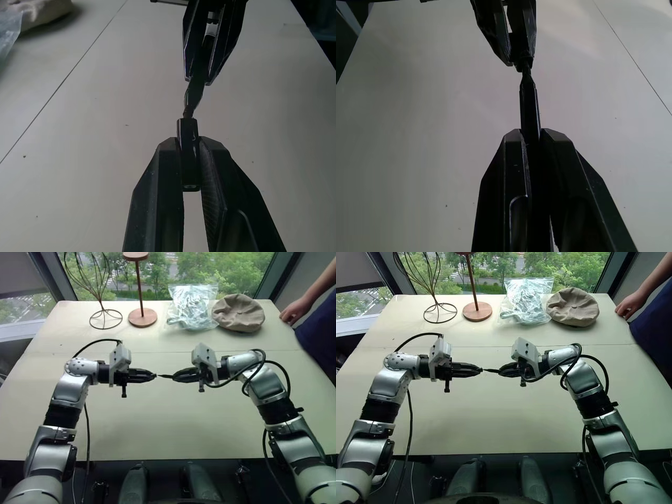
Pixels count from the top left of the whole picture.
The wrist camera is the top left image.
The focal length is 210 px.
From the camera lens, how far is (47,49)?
1.080 feet

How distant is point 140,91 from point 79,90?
0.251 feet

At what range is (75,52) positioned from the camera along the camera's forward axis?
1.053 feet

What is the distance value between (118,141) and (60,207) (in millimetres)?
75

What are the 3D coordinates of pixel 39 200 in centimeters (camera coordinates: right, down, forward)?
(-10.5, 6.1, 17.1)

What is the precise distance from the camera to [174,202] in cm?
6.1

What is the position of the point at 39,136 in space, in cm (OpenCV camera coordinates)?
(-13.3, 1.1, 21.7)

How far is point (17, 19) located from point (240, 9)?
34.1cm

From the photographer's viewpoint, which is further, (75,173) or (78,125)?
(78,125)

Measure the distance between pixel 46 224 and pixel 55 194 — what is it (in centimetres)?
2.4

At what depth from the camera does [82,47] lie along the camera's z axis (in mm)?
330

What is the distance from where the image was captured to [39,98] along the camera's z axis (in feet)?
0.840

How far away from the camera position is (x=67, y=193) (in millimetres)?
174

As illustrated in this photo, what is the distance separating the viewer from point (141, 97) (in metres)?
0.250

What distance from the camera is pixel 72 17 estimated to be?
0.405m

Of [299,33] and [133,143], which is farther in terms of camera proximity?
[299,33]

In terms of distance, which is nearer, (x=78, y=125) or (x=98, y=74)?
(x=78, y=125)
